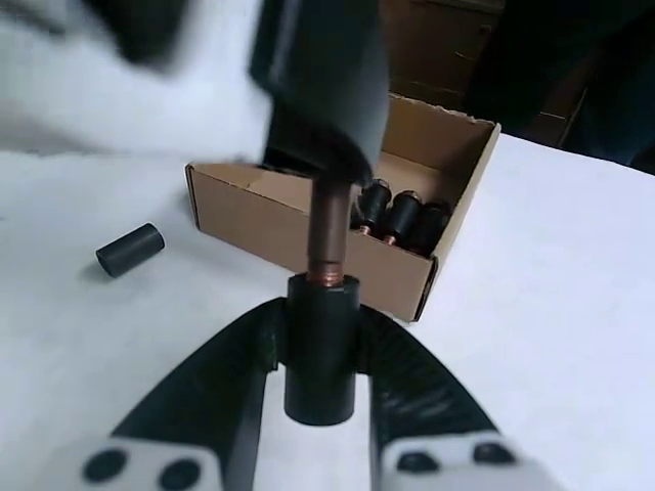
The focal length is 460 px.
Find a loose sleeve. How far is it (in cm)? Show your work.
Position in the image: (131, 249)
Edges: (123, 236), (138, 264)
Apparent span = √((138 − 123)² + (264 − 236)²) = 32 px
True span ≈ 1.9 cm
Distance from the camera = focal length × true span / apparent span = 460 × 1.9 / 32 = 27.3 cm
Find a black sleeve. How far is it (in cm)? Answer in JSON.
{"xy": [320, 374], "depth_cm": 12.5}
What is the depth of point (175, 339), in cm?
23.8
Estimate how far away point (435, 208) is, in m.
0.308
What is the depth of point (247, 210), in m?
0.260
